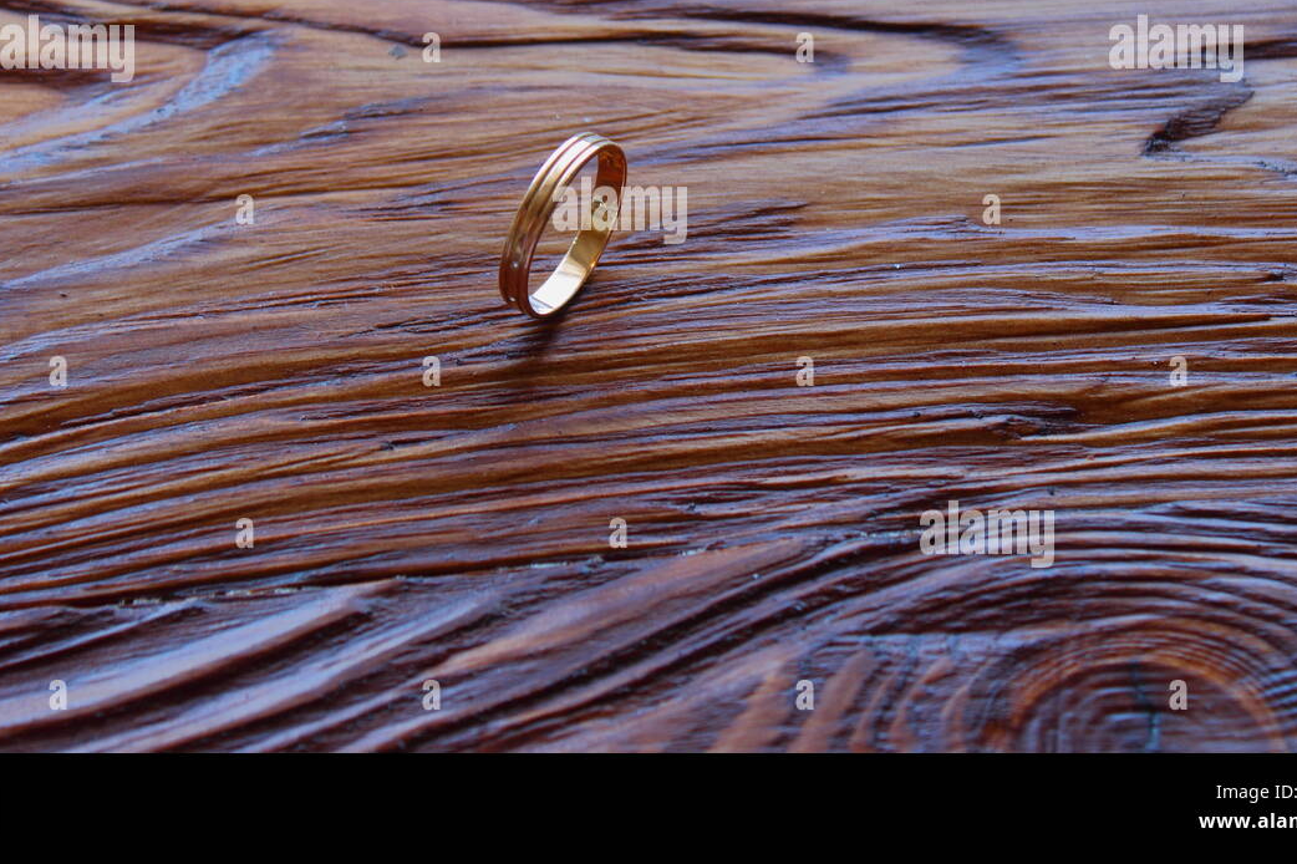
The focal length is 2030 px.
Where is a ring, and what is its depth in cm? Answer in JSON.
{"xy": [539, 218], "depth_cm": 20.6}
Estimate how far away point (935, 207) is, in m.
0.22
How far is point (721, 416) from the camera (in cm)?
20.8
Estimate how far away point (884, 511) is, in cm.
20.1
